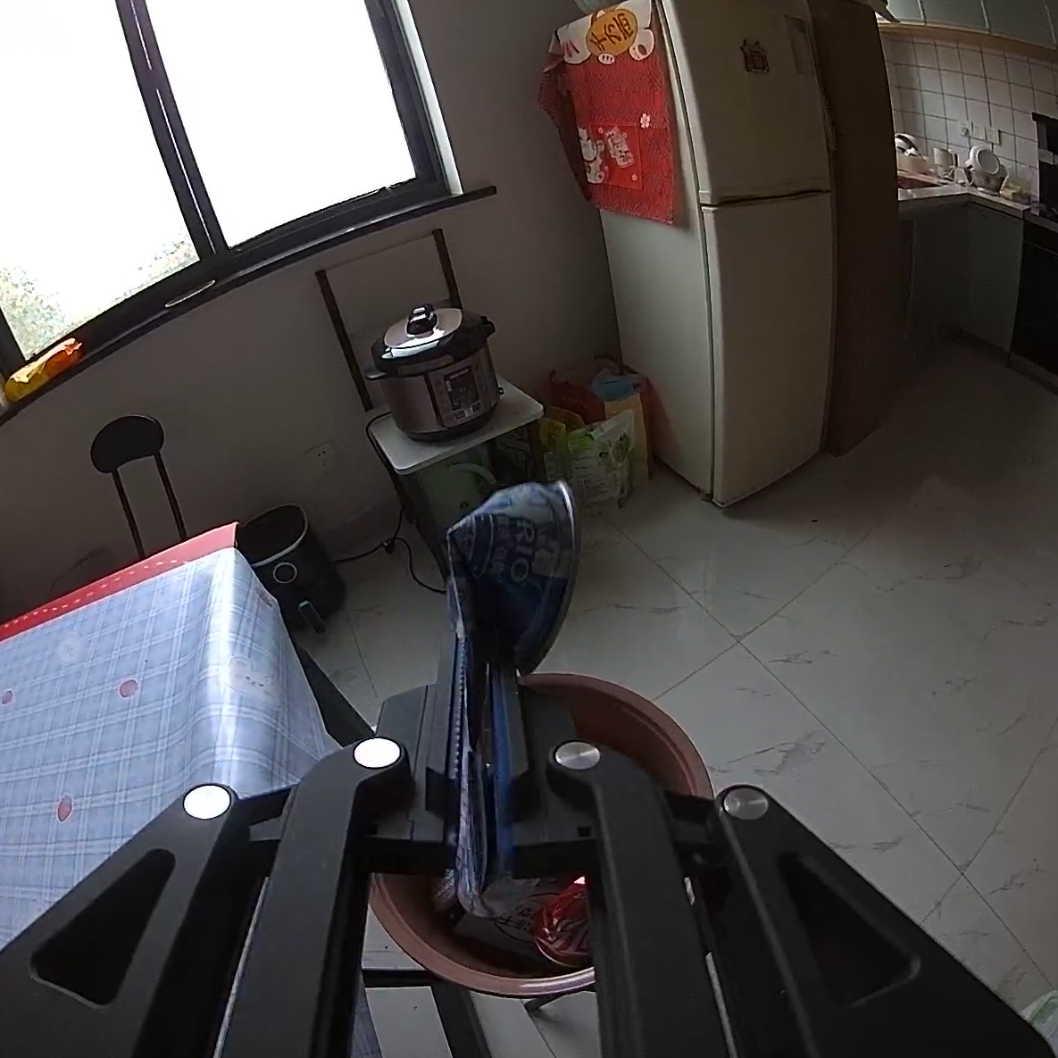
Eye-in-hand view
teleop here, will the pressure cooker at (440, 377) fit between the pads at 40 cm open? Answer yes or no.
yes

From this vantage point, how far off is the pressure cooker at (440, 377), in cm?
118.2 cm

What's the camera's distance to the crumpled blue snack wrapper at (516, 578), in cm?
11.6 cm

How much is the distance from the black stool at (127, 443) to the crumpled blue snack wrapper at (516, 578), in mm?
1346 mm

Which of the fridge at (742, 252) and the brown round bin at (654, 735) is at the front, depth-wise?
the brown round bin

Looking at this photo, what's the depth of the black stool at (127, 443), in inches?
45.2 in

